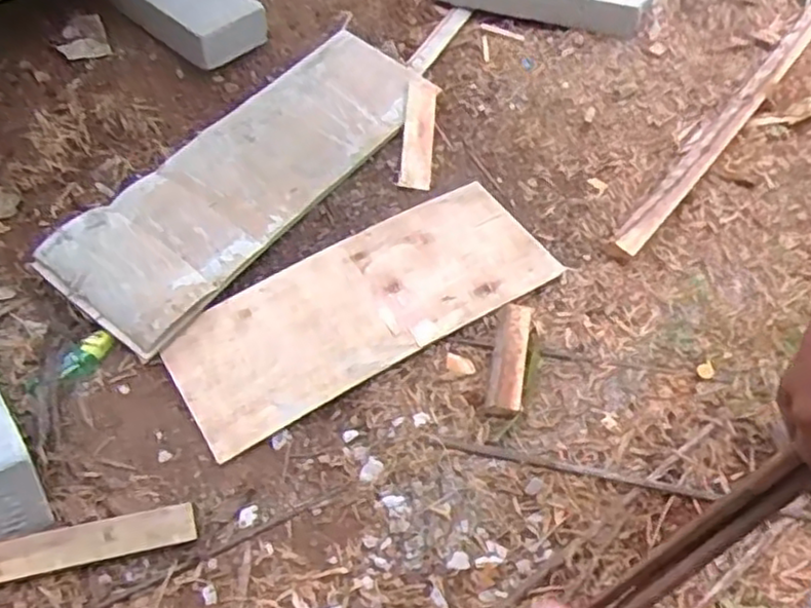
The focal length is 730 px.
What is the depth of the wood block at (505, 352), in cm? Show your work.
Opposite edges: (516, 304), (501, 416)
True size ~ 20.1 cm
Size in the image = sqrt((516 - 501)**2 + (416 - 304)**2) = 113 px
Distance = focal length * true size / size in the image = 730 * 20.1 / 113 = 129.8 cm
